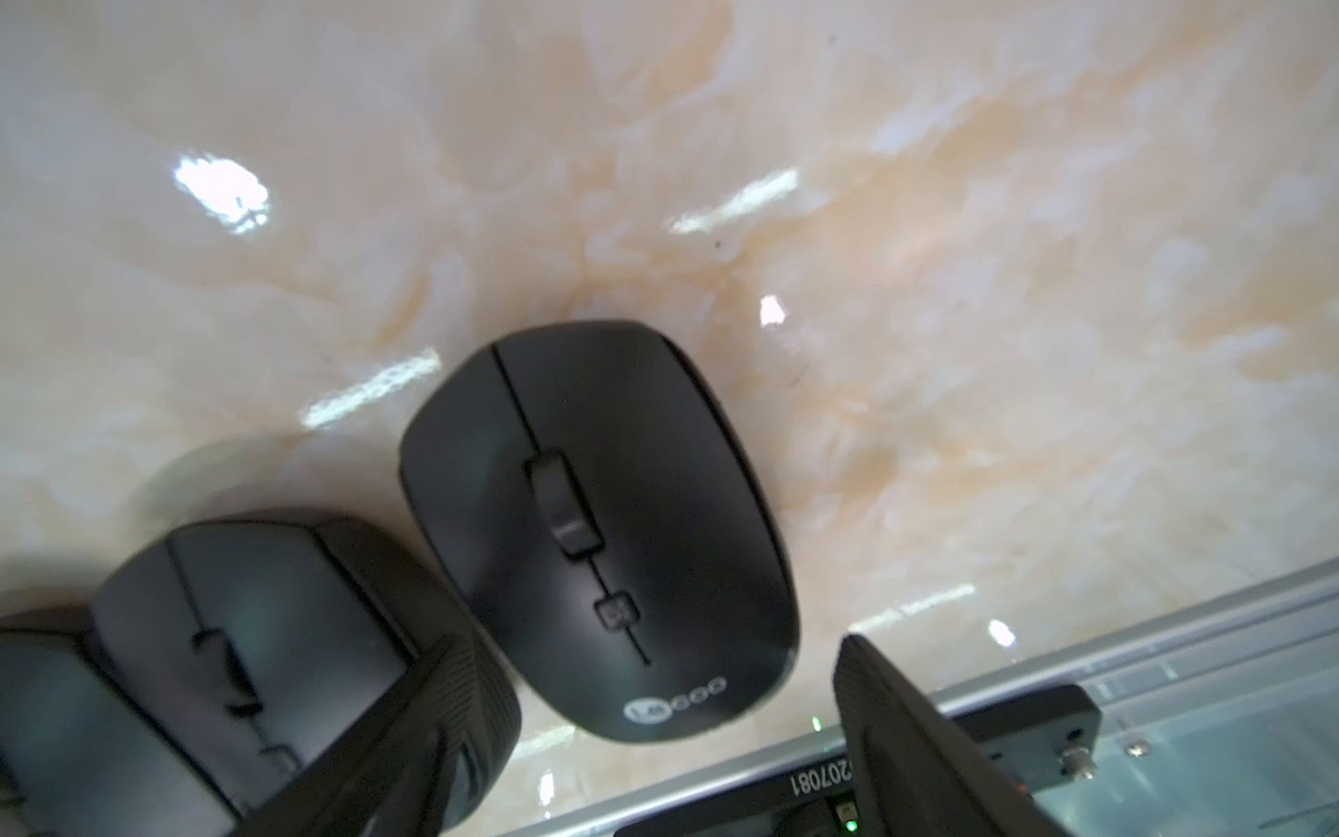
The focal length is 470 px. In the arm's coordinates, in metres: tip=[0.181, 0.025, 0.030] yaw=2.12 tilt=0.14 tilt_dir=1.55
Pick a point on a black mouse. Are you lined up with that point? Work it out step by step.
Black mouse: pixel (583, 489)
Spot straight below the gripper: (657, 668)
Gap right in the image ~ -0.011 m
Gap up in the image ~ 0.045 m
Image right, in the arm's axes = (cos(yaw), sin(yaw)) = (cos(2.12), sin(2.12)) = (-0.522, 0.853)
Image up, in the arm's axes = (-sin(yaw), cos(yaw)) = (-0.853, -0.522)
Move = gap right * image right + gap up * image up = -0.011 * (-0.522, 0.853) + 0.045 * (-0.853, -0.522) = (-0.033, -0.033) m
New position = tip + move = (0.181, 0.025) + (-0.033, -0.033) = (0.148, -0.008) m
Length of the move = sqrt((-0.033)**2 + (-0.033)**2) = 0.047 m
Lined up (within 0.02 m)? 0.047 >= 0.02, so no
